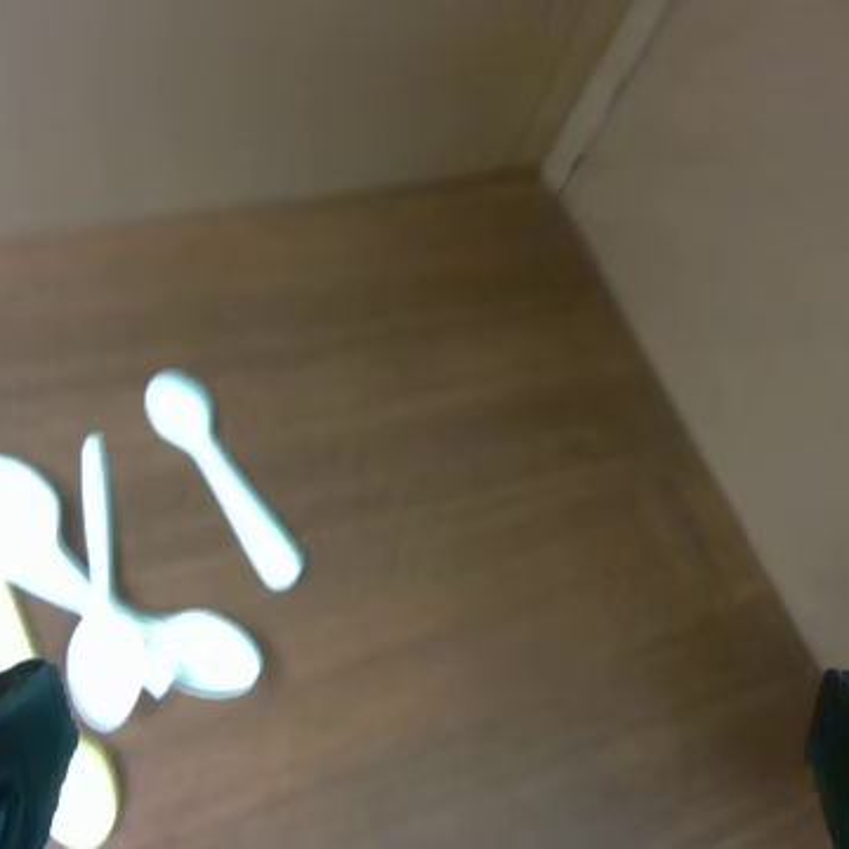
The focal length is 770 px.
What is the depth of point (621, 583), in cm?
49.9
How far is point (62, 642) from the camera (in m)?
0.40
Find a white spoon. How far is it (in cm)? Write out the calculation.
Position in the image: (180, 409)
Endpoints: (159, 373), (282, 588)
Apparent size = √((282 - 159)² + (588 - 373)²) = 248 px
True size ≈ 15.8 cm
Depth = focal length · true size / apparent size = 770 · 15.8 / 248 = 49.1 cm
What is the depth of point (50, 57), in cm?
40.9
